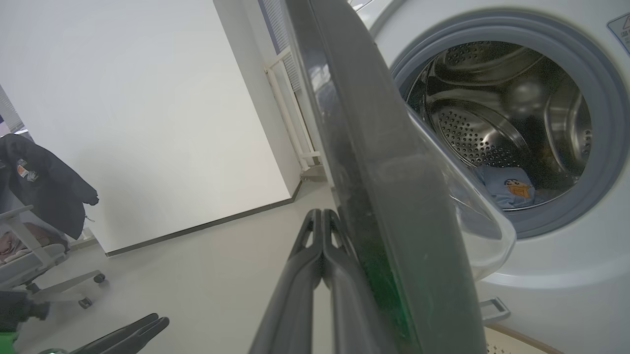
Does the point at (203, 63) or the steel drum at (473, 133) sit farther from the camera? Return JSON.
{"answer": "point at (203, 63)"}
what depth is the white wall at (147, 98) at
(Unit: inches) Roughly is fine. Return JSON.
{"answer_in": 52}
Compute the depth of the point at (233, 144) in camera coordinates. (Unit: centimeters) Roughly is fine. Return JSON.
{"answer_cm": 141}
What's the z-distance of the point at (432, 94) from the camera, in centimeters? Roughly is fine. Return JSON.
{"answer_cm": 60}
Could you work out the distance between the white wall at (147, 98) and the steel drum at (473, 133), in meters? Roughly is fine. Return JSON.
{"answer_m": 1.55}
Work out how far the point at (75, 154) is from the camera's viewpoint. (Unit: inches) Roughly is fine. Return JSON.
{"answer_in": 57}
